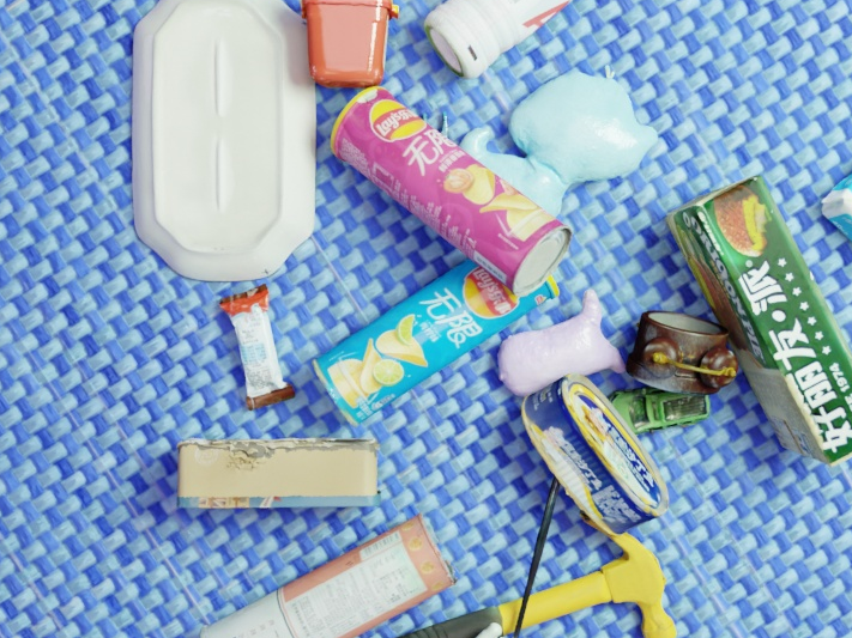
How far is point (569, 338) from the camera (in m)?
0.940
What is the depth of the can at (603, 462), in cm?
93.6
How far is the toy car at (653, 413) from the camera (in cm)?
96.7
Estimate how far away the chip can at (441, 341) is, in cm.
94.1
